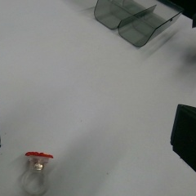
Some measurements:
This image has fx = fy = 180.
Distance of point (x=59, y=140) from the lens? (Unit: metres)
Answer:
It's 0.182 metres away.
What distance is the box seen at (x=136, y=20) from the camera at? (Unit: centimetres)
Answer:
Estimated at 32.0 centimetres.
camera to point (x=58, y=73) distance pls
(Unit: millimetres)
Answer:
Estimated at 237 millimetres.
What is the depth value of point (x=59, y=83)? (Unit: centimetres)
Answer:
The depth is 22.8 centimetres.
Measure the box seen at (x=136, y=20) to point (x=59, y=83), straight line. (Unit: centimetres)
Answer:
roughly 18.7 centimetres
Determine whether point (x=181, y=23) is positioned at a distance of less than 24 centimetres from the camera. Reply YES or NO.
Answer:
NO
